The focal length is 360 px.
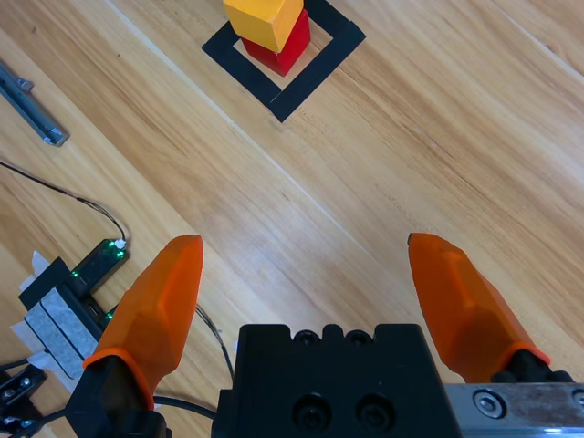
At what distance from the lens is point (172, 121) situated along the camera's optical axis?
1.046 feet

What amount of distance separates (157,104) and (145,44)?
0.058m

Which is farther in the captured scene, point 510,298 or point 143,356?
point 510,298

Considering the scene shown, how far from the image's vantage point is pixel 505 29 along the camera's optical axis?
28.8 centimetres

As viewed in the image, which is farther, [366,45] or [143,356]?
[366,45]

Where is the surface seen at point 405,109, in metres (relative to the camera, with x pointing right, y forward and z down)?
(0.095, 0.296, -0.097)

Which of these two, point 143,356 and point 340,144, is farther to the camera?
point 340,144

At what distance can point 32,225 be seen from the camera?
331 millimetres

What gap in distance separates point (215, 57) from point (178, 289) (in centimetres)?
26.7

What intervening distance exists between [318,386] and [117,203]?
0.305m

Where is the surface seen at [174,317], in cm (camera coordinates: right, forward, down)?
(-3.5, 10.7, 2.7)

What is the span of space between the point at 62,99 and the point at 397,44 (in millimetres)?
308

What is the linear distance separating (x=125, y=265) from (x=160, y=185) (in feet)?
0.255

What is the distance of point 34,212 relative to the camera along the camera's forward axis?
1.087ft

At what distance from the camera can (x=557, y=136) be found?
281 mm

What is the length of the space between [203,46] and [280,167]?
13.0cm

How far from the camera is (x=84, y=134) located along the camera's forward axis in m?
0.328

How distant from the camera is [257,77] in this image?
1.021 ft

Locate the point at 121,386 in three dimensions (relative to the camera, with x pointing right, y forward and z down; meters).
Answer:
(-0.040, 0.083, 0.038)

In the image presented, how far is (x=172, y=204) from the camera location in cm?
31.6

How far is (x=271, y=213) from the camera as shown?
0.306 m
